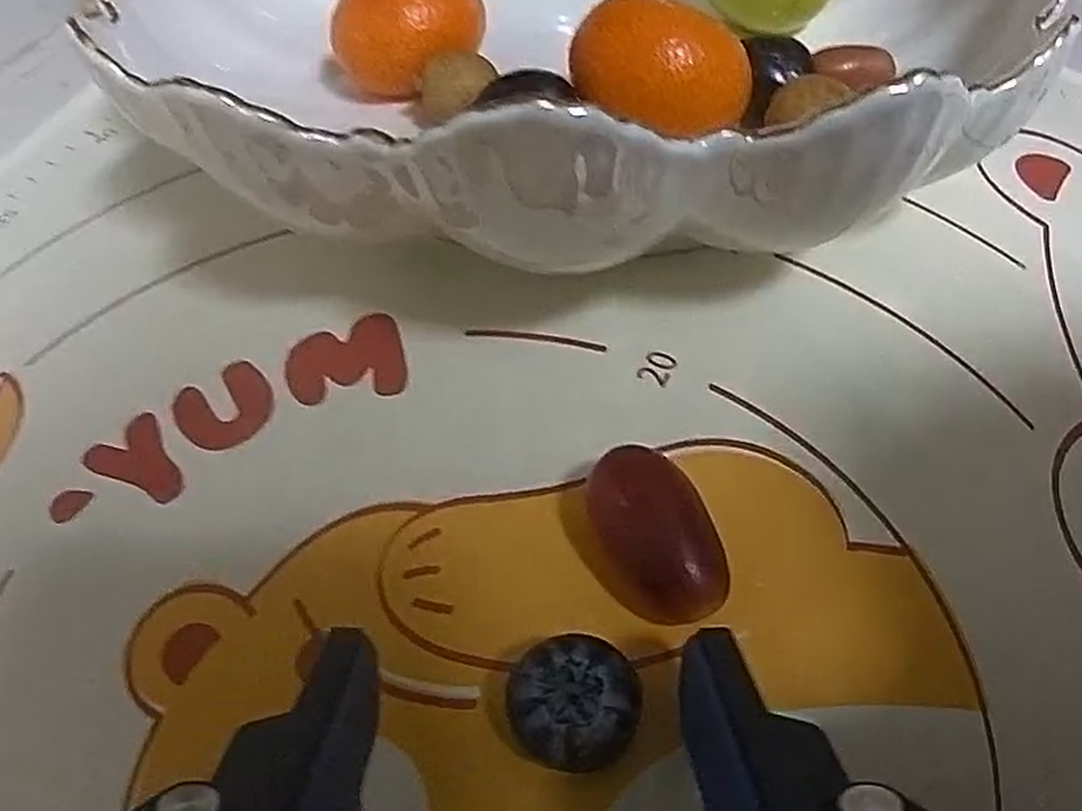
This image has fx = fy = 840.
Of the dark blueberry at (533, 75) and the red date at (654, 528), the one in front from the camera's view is the red date.
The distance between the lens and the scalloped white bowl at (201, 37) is 22.6 cm.
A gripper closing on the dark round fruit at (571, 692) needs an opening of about 2.0 cm.
